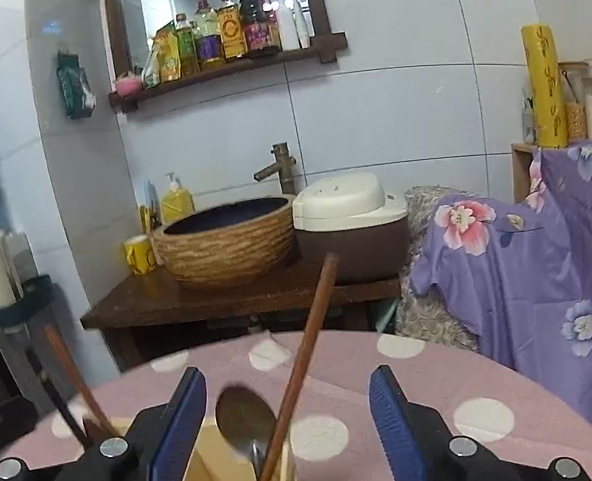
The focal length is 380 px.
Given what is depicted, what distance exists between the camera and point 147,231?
116.7cm

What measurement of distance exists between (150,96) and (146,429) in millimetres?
1189

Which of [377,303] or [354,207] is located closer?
[354,207]

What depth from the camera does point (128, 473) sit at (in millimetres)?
63

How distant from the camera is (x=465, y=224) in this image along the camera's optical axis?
2.296 ft

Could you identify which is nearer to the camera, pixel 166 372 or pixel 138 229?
pixel 166 372

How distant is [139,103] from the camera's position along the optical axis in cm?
113.2

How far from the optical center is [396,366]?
18.39 inches

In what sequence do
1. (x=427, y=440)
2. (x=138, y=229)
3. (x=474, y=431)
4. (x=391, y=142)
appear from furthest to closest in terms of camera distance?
(x=138, y=229), (x=391, y=142), (x=474, y=431), (x=427, y=440)

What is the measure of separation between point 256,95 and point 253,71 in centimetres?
7.9

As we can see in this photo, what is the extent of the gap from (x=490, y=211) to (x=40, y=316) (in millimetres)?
1160

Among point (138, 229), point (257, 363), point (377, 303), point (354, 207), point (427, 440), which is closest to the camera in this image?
point (427, 440)

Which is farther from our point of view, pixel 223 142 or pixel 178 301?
pixel 223 142

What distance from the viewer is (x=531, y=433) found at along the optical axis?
29.7cm

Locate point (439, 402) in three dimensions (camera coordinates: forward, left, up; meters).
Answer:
(0.384, -0.168, -0.184)

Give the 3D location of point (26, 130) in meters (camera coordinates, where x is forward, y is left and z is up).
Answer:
(0.773, 0.700, 0.309)

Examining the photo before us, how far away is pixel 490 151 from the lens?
1.080 m

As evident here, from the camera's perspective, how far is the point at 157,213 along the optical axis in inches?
46.77

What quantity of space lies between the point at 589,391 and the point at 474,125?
2.757 feet

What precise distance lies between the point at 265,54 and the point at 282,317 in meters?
0.729

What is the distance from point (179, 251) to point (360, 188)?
16.35 inches

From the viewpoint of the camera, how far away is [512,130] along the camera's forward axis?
1.048 m

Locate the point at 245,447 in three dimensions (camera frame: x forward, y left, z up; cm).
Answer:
(20.7, 3.1, -12.8)
